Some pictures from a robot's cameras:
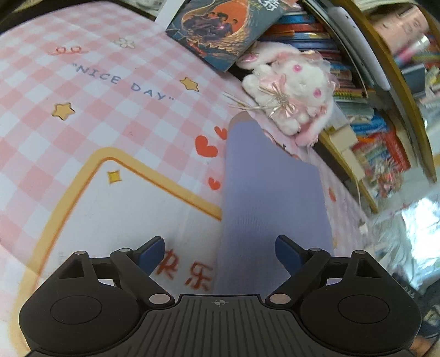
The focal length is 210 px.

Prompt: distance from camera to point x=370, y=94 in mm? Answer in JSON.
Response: {"estimate_mm": 430}

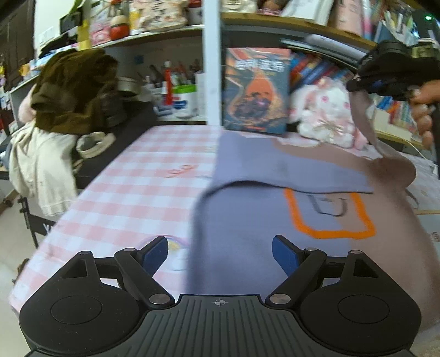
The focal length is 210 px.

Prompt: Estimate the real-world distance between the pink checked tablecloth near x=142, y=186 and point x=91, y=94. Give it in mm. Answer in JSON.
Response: {"estimate_mm": 327}

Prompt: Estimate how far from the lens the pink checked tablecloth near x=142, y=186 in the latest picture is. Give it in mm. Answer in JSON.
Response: {"estimate_mm": 331}

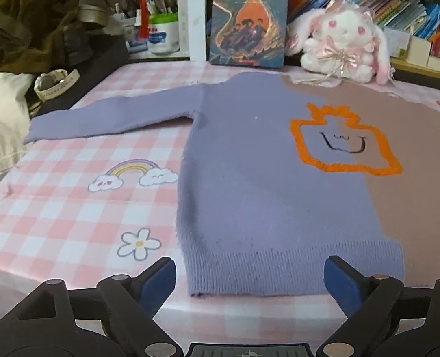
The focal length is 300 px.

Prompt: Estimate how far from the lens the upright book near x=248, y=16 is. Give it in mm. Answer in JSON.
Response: {"estimate_mm": 576}

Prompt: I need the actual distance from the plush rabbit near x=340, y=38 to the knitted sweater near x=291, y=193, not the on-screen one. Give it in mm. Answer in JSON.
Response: {"estimate_mm": 424}

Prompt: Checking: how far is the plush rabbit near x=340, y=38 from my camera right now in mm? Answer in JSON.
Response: {"estimate_mm": 540}

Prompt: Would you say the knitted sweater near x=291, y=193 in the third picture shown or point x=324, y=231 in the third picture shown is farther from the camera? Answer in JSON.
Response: {"estimate": "knitted sweater near x=291, y=193 in the third picture shown"}

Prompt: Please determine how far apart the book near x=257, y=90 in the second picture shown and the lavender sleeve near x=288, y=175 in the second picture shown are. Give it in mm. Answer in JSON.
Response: {"estimate_mm": 269}

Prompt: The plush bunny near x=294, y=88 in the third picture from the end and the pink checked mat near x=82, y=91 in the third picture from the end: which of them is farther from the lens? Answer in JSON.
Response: {"estimate": "plush bunny"}

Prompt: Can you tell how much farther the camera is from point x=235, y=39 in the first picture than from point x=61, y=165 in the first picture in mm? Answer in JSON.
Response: {"estimate_mm": 173}

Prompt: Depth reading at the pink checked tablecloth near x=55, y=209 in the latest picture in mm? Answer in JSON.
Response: {"estimate_mm": 296}

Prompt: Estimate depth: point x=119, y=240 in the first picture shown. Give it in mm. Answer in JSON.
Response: {"estimate_mm": 147}

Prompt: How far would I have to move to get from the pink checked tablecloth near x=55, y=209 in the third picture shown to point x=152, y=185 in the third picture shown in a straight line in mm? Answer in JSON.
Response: {"estimate_mm": 113}

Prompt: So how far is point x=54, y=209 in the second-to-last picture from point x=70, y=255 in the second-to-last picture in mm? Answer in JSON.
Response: {"estimate_mm": 250}

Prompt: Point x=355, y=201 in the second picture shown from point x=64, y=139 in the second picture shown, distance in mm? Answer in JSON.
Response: {"estimate_mm": 611}

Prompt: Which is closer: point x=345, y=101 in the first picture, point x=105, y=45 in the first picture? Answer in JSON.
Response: {"estimate": "point x=105, y=45 in the first picture"}

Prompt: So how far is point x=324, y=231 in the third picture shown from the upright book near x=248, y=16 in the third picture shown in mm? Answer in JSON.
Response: {"estimate_mm": 506}

